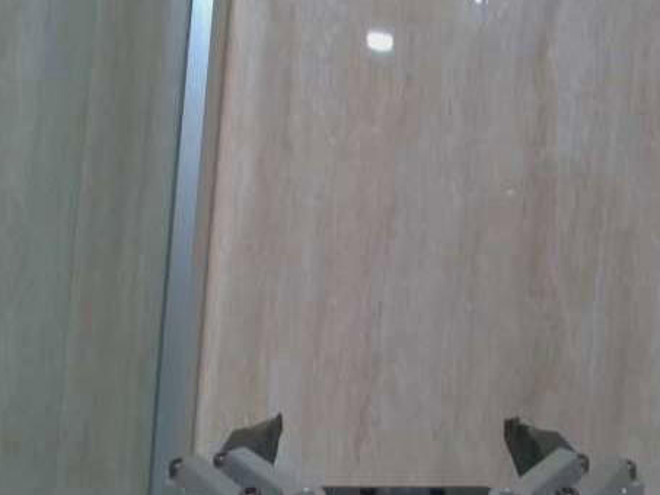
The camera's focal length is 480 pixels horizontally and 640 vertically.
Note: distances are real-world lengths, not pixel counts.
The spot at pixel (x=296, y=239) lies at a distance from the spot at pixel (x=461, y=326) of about 186mm.
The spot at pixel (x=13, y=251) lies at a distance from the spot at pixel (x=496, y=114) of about 501mm.
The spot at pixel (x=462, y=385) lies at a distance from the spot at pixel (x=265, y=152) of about 276mm.
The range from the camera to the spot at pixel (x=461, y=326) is 485mm.
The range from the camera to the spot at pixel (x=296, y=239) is 502mm.
